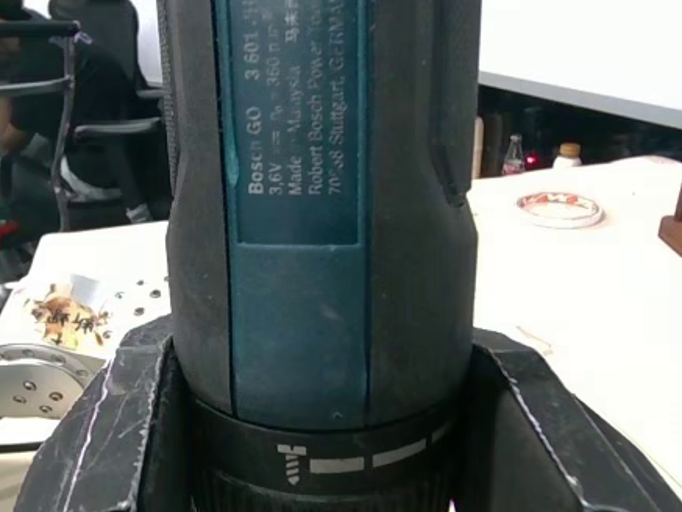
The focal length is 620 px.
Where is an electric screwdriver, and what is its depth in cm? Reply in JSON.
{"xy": [320, 13], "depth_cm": 5.9}
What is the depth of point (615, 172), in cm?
77.3
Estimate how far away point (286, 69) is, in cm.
6.1
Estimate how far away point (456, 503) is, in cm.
8.5
